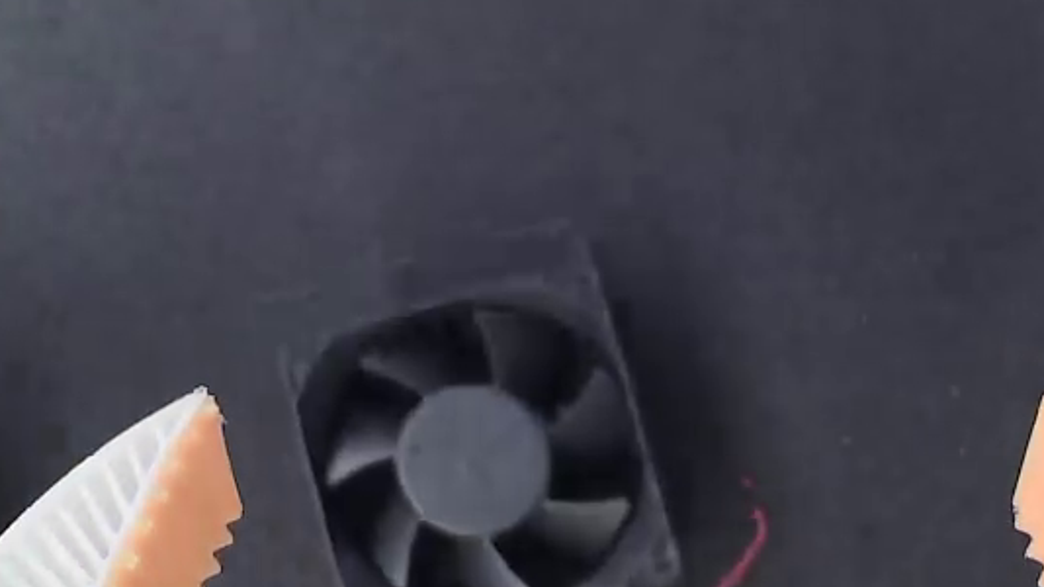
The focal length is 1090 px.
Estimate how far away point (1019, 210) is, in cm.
32.5
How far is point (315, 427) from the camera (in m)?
0.294
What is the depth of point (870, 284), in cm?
32.3
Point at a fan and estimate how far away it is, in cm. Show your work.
Location: (479, 472)
Endpoints: (331, 432), (638, 484)
Size in the image = √((638 - 331)² + (484 - 432)²) = 311 px
Real size ≈ 8.8 cm
Depth = focal length × real size / size in the image = 1090 × 8.8 / 311 = 30.8 cm
